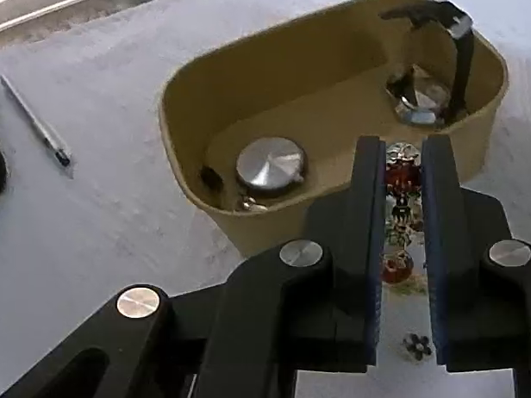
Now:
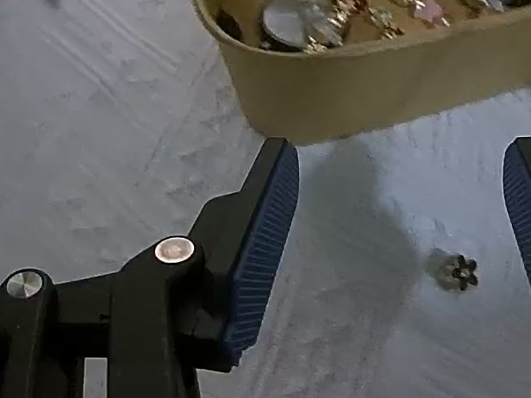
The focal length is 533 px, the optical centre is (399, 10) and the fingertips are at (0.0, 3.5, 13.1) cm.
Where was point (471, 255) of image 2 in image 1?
[422, 332]
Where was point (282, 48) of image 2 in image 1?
[254, 195]
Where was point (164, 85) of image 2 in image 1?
[169, 232]
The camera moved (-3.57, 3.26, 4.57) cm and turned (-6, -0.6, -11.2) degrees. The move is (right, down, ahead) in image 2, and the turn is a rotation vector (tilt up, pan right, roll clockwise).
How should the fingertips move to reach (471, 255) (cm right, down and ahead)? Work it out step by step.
Same point in image 1: (422, 332)
Lens distortion: too large to triangulate
Estimated depth ≈ 16.4 cm
Right of the camera ≈ 2.4 cm
Down from the camera ≈ 8.2 cm
Offset = (right, down, depth) - fingertips = (2.4, 8.2, 16.4) - (0.0, 3.5, 13.1) = (2.4, 4.7, 3.3) cm
Would closing now pinch that exact spot? no
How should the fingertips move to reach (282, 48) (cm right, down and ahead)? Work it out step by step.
Same point in image 1: (254, 195)
Lens distortion: too large to triangulate
Estimated depth ≈ 21.0 cm
Right of the camera = (x - centre x) * depth / focal length = (282 - 399) * 21.0 / 533 = -4.6 cm
Down from the camera = (y - centre y) * depth / focal length = (48 - 10) * 21.0 / 533 = 1.5 cm
Offset = (right, down, depth) - fingertips = (-4.6, 1.5, 21.0) - (0.0, 3.5, 13.1) = (-4.6, -2.0, 7.9) cm
Would closing now pinch that exact spot? no
